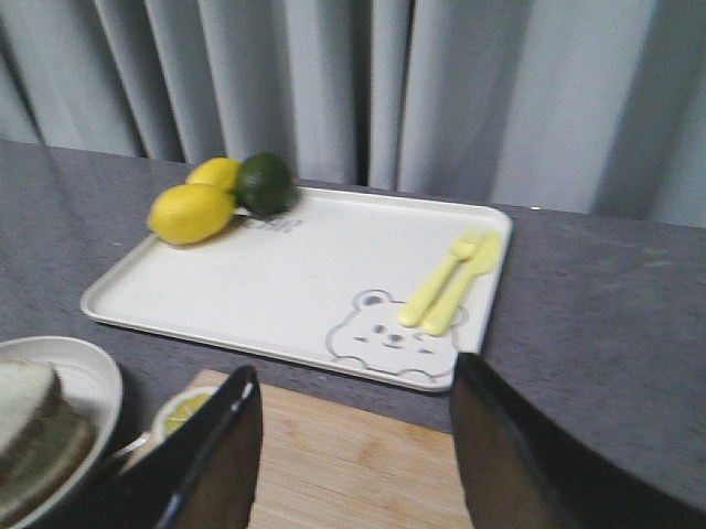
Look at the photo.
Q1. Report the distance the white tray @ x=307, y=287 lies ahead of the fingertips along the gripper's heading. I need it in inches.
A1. Roughly 15.2 in.

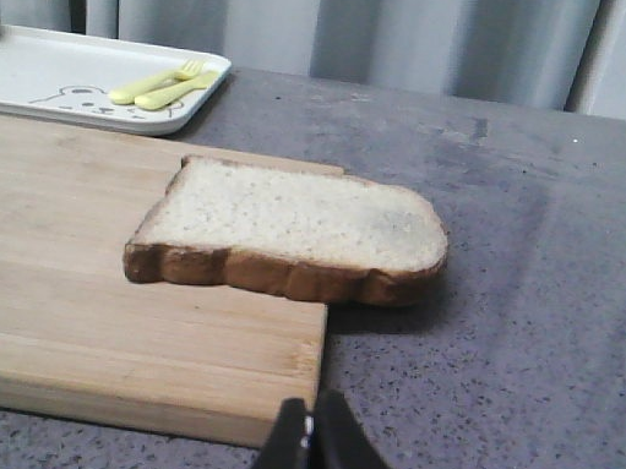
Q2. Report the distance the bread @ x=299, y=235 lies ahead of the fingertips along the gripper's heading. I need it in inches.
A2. Roughly 6.3 in.

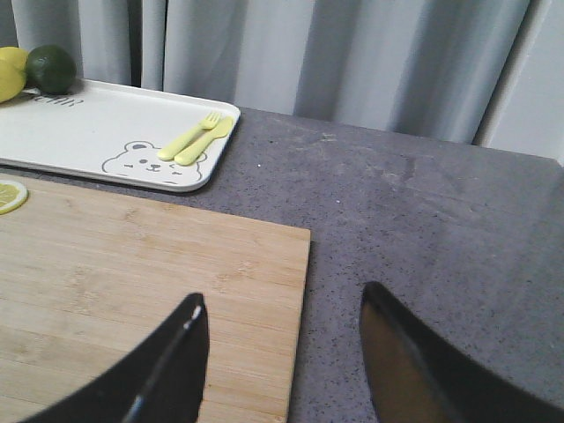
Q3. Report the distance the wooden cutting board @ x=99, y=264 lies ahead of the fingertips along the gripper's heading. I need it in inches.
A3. Roughly 8.5 in.

